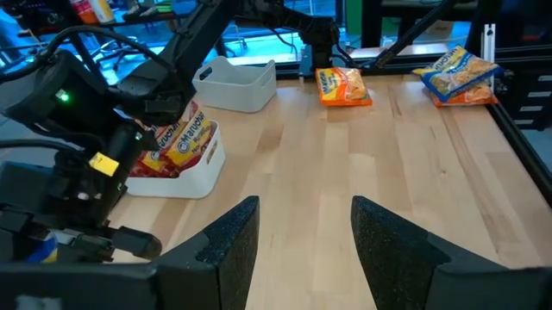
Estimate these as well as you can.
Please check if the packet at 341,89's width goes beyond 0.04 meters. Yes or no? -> yes
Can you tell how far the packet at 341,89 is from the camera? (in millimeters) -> 650 millimeters
